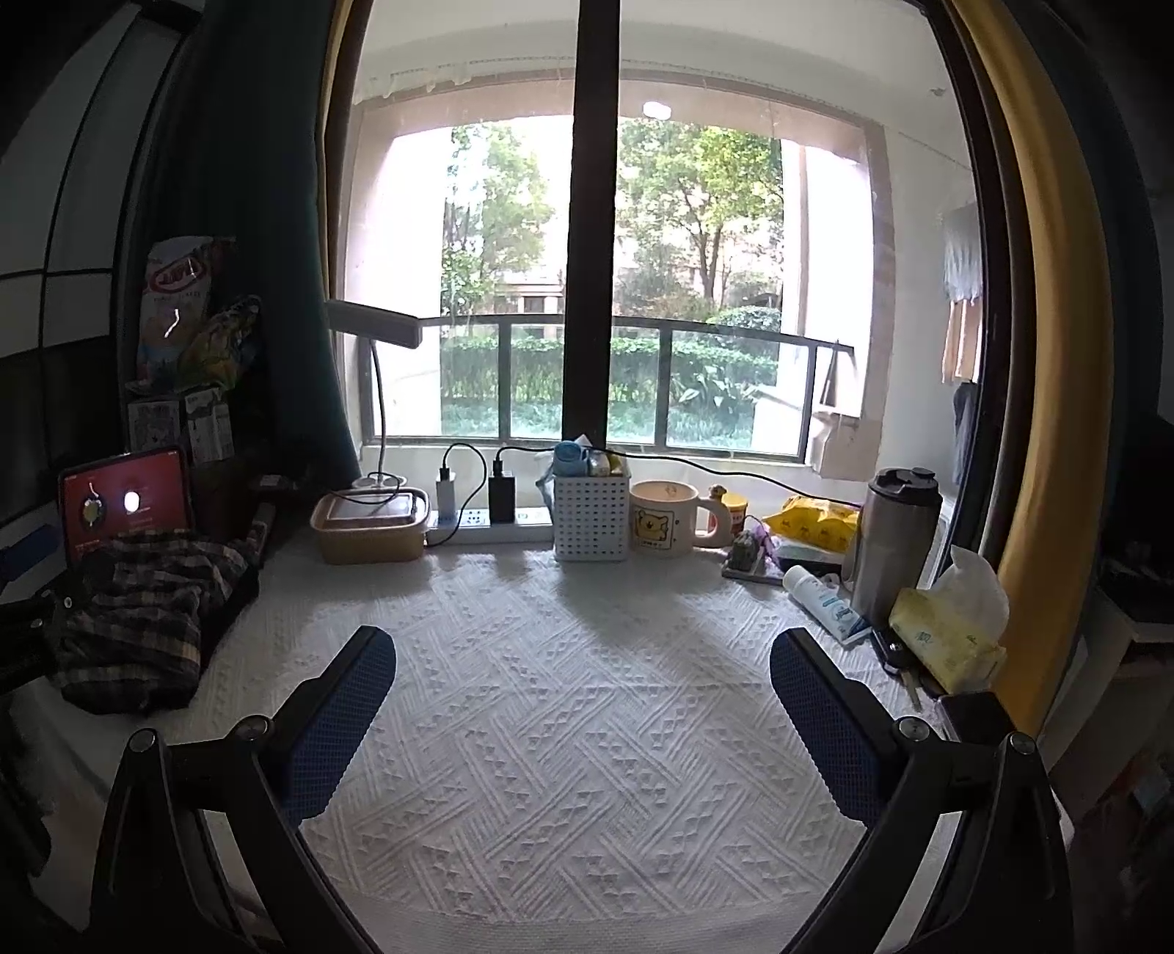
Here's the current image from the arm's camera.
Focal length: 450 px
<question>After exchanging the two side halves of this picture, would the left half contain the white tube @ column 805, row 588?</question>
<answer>Yes.</answer>
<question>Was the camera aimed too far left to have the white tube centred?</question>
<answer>Yes.</answer>
